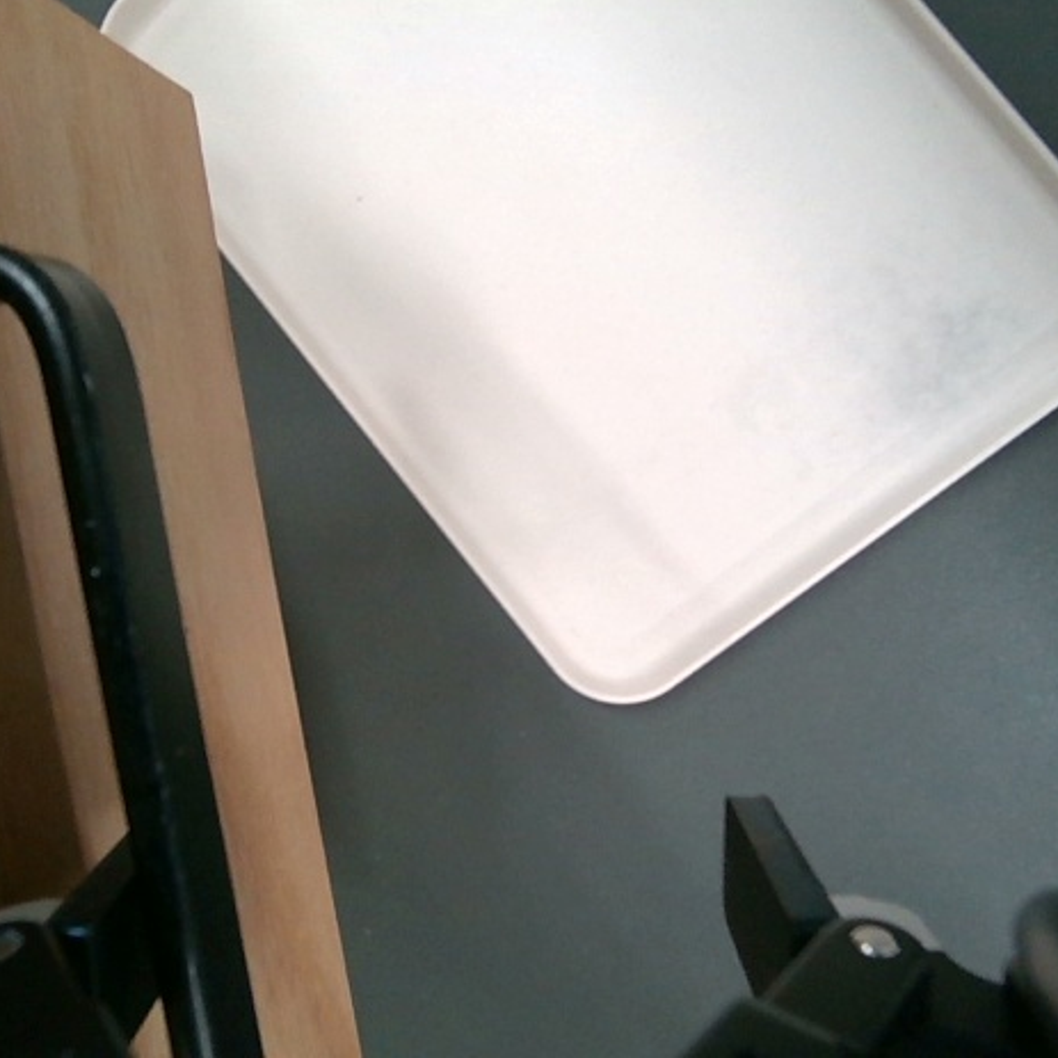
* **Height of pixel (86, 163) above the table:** 0.210 meters
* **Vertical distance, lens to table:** 0.373 meters
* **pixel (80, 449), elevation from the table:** 0.271 meters
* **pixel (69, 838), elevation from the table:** 0.251 meters
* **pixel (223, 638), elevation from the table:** 0.198 meters
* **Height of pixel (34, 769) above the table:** 0.254 meters
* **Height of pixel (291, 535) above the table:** 0.000 meters
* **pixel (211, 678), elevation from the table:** 0.206 meters
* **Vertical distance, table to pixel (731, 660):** 0.000 meters
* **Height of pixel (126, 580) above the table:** 0.271 meters
